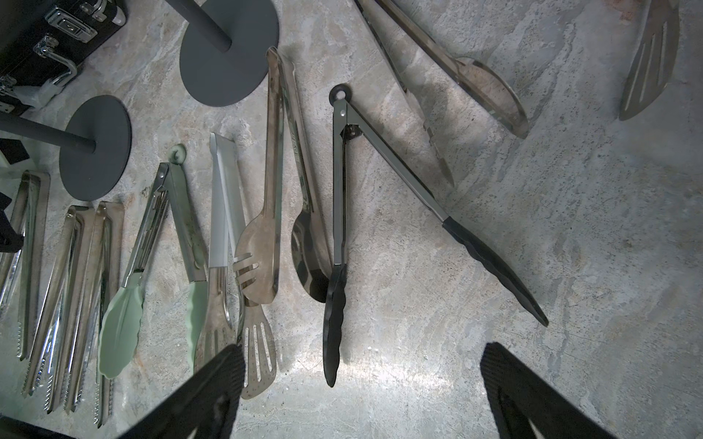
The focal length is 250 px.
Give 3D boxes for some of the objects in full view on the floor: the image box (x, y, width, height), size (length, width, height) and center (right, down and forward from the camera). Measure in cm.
metal serving tongs: [323, 84, 225, 303]; [24.3, 17.1, 2.9]; [2.7, -1.5, 21.5] cm
metal serving tongs: [234, 47, 96, 257]; [23.2, 8.4, 3.3]; [-7.8, -4.3, 24.6] cm

